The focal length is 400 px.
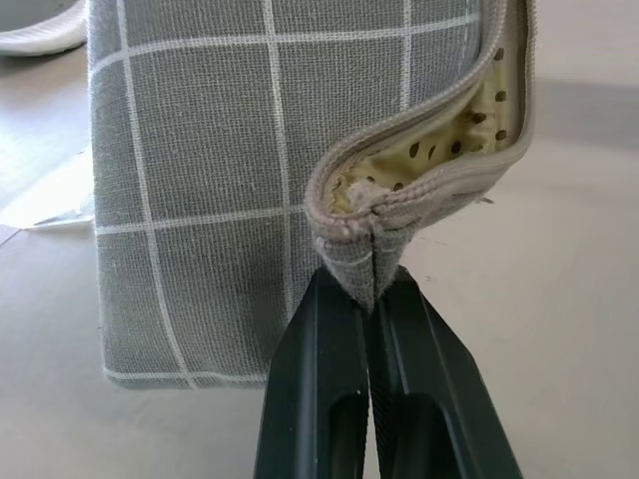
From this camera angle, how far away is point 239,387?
0.105 meters

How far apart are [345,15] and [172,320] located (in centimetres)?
8.7

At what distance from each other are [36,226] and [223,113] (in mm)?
144

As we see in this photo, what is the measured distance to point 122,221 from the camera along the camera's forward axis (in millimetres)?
97

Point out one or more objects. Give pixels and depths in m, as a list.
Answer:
- grey plaid pouch (200, 180): 0.096 m

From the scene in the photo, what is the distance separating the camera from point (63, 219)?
7.35 inches

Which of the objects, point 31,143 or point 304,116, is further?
point 31,143

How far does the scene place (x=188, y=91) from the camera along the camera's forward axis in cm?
9.3

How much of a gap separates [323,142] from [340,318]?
0.148ft

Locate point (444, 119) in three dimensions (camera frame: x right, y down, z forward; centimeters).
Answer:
(3.0, -3.0, 9.3)

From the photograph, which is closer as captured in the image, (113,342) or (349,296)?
(349,296)

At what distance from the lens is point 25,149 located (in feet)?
0.797

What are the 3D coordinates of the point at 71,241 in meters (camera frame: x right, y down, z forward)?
(-0.107, -0.002, 0.173)

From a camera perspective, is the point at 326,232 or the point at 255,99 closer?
the point at 326,232

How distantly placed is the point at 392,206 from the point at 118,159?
70mm

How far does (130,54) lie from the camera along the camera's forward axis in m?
0.093

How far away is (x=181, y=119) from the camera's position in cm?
9.4

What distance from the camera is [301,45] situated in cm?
9.3
